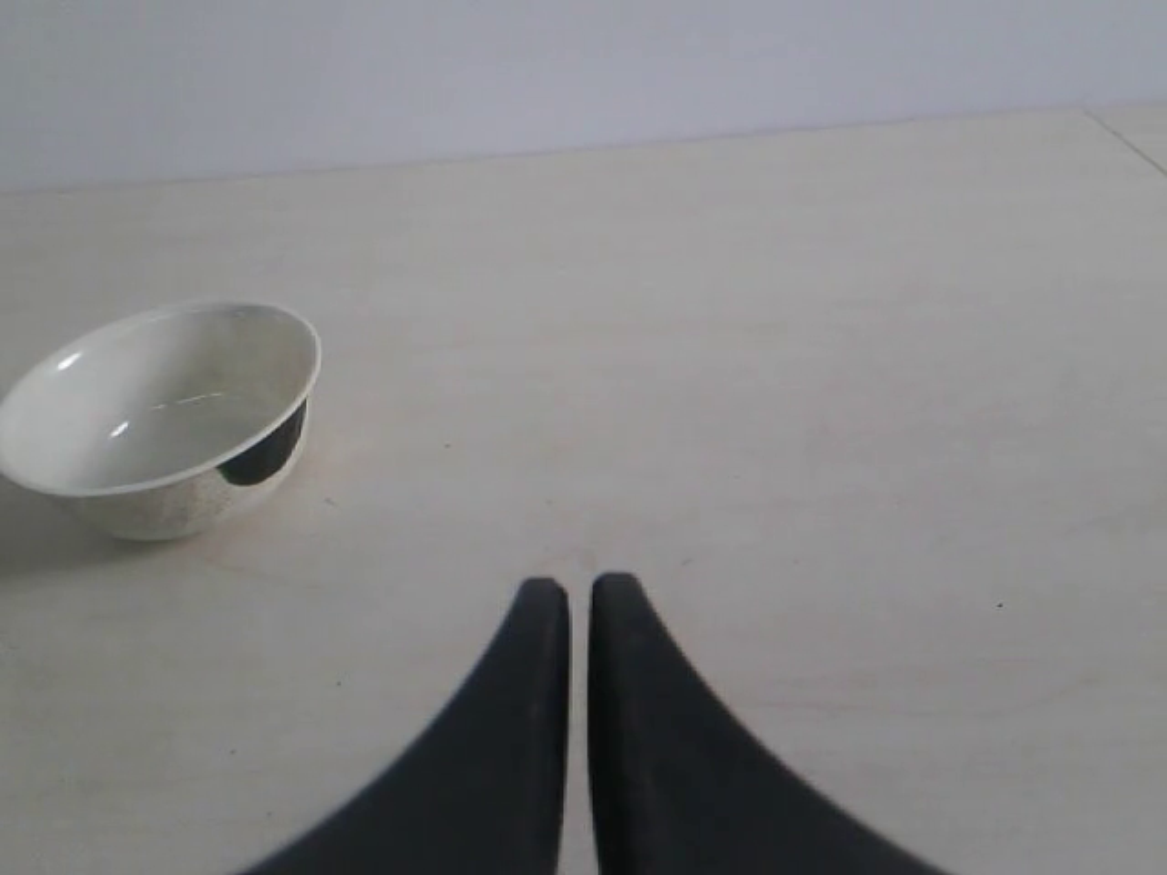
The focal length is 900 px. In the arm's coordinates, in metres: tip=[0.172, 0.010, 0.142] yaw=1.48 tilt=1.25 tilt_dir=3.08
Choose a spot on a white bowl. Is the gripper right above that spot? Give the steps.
White bowl: at (159, 427)
Spot straight below the gripper: below the image
Error right in the image: about -0.200 m
Error up in the image: about 0.239 m
Image right, in the arm's axes = (cos(yaw), sin(yaw)) = (cos(1.48), sin(1.48)) = (0.091, 0.996)
Image up, in the arm's axes = (-sin(yaw), cos(yaw)) = (-0.996, 0.091)
Move = error right * image right + error up * image up = -0.200 * (0.091, 0.996) + 0.239 * (-0.996, 0.091) = (-0.256, -0.177) m
Goal = tip + move = (0.172, 0.010) + (-0.256, -0.177) = (-0.084, -0.167) m
Distance to move = sqrt((-0.256)^2 + (-0.177)^2) = 0.311 m
Lined up (within 0.02 m)? 0.311 >= 0.02, so no
